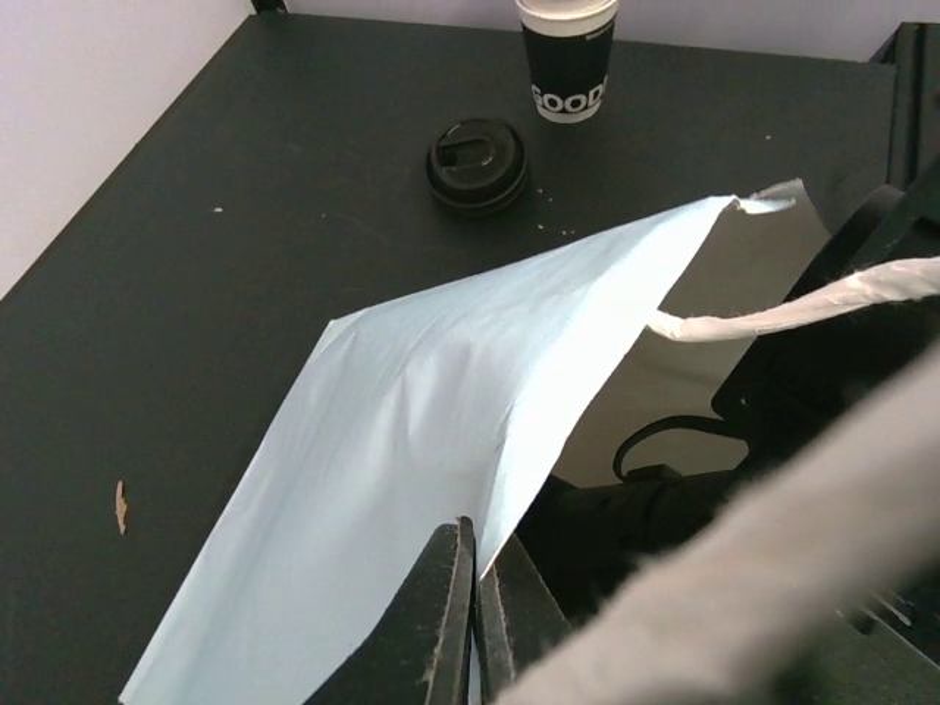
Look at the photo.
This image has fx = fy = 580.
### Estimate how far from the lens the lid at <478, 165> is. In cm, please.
46.7 centimeters.

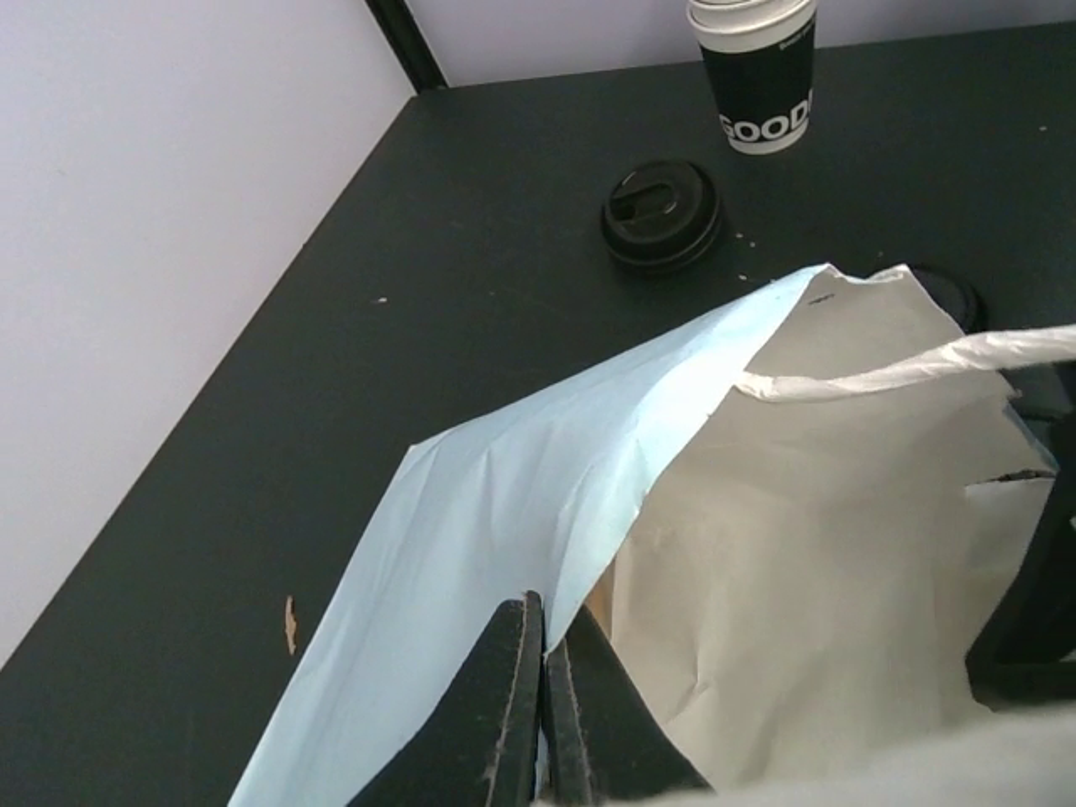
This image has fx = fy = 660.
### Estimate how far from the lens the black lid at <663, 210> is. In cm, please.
45.8 centimeters.

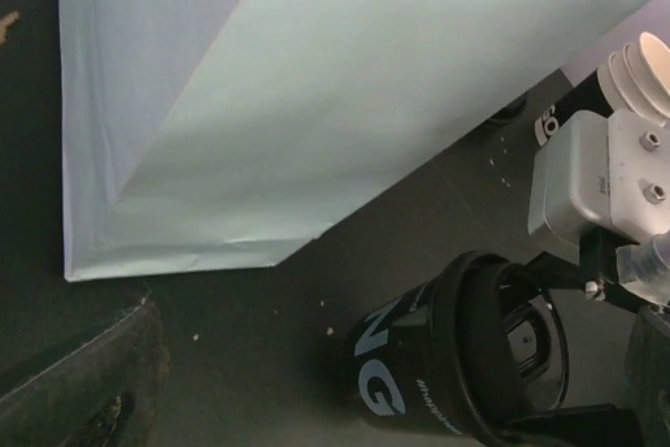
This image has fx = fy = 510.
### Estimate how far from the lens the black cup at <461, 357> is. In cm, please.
21.3 centimeters.

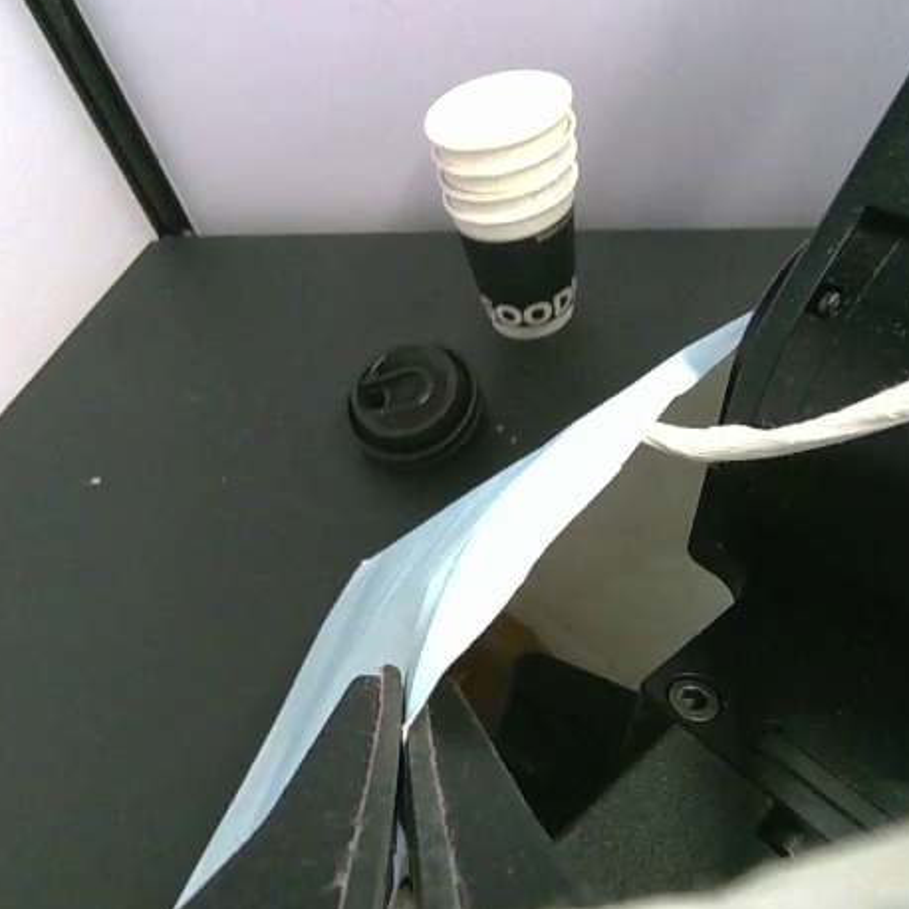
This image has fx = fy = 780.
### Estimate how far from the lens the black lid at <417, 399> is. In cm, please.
49.1 centimeters.

